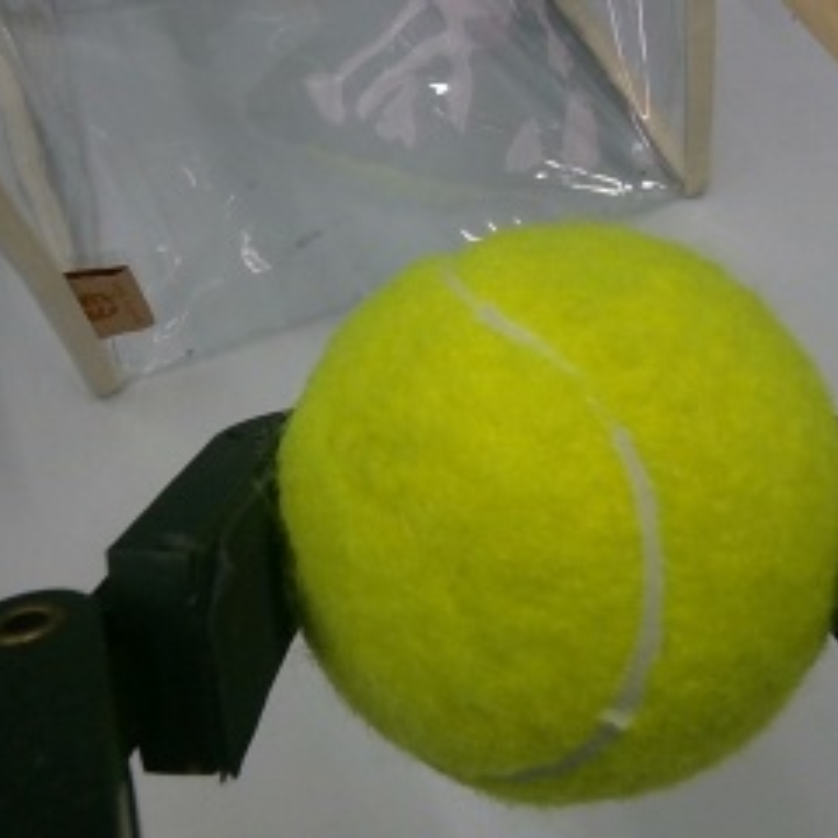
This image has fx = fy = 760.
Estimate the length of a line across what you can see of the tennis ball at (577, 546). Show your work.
Physical size ≈ 5.9 cm
Edge pixels: (524, 228), (618, 793)
Size in pixels = √((618 - 524)² + (793 - 228)²) = 573 px
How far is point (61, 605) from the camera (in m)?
0.066
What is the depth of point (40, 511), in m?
0.248
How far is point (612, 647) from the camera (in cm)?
6.7
